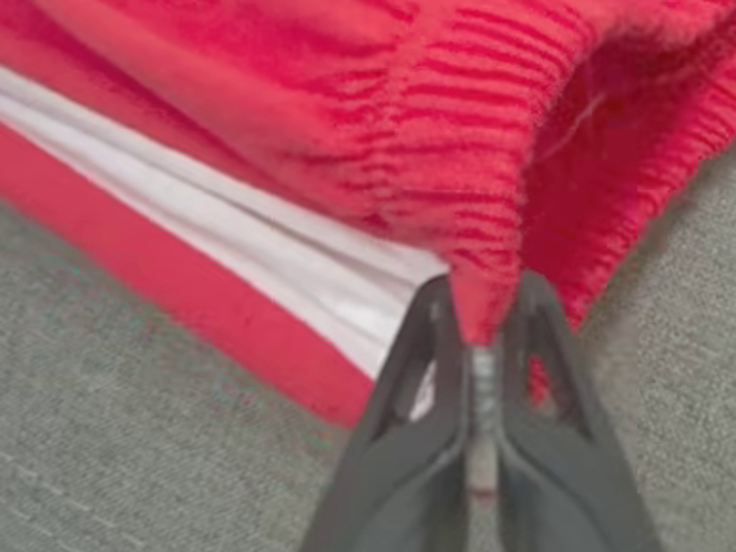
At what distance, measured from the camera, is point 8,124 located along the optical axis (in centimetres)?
17.8

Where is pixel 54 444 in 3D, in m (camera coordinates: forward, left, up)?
(0.176, 0.055, -0.030)

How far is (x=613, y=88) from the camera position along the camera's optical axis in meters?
0.162

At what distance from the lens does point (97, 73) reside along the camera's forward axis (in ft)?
0.567

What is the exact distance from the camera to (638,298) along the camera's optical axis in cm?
14.8

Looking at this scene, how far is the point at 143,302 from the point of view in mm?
179

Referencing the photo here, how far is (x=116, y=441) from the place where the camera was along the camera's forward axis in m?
0.170

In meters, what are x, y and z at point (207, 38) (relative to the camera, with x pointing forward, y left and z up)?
(0.165, 0.027, 0.041)

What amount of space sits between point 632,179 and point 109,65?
94mm

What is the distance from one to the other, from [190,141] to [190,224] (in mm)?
14

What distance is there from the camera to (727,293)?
144 mm

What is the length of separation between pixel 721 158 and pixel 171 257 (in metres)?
0.097

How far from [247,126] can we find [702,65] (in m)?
0.083

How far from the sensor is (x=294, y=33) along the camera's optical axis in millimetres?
157

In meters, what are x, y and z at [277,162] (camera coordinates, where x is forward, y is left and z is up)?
(0.145, 0.013, 0.017)

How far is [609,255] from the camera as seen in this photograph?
0.145m

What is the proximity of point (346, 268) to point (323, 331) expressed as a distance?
0.034 feet
